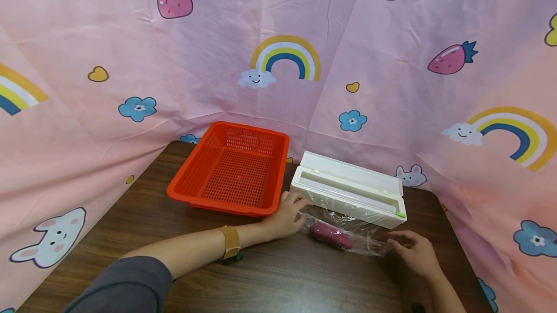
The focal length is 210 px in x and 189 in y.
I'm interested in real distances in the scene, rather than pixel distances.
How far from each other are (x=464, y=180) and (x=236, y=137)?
0.729m

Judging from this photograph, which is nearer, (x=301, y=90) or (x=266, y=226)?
(x=266, y=226)

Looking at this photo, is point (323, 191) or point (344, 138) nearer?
point (323, 191)

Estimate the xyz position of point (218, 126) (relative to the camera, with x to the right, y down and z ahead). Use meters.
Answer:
(-0.230, -0.111, 0.704)

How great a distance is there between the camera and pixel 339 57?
0.510 metres

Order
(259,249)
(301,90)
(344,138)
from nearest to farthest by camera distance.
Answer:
(259,249) → (301,90) → (344,138)

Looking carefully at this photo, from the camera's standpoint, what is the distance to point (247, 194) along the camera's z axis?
637 millimetres

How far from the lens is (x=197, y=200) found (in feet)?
1.572

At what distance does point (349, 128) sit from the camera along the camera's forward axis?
2.143 feet

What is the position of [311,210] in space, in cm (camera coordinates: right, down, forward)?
(7.0, 17.4, 59.8)

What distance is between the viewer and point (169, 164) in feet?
2.248

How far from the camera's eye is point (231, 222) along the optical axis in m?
0.545

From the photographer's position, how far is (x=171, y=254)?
0.345 meters

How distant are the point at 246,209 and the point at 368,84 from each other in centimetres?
47.1

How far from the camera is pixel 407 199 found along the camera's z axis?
797mm

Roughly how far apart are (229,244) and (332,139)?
1.557 ft

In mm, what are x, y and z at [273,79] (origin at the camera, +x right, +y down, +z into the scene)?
(-38, -239, 590)

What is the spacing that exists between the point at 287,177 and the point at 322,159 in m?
0.174

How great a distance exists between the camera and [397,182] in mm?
680

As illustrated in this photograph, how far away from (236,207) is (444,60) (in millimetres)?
616

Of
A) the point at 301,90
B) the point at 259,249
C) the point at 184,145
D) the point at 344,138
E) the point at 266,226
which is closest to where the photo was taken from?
the point at 266,226

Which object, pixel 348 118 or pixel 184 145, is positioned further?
pixel 184 145

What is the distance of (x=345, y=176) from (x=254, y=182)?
29.2 centimetres
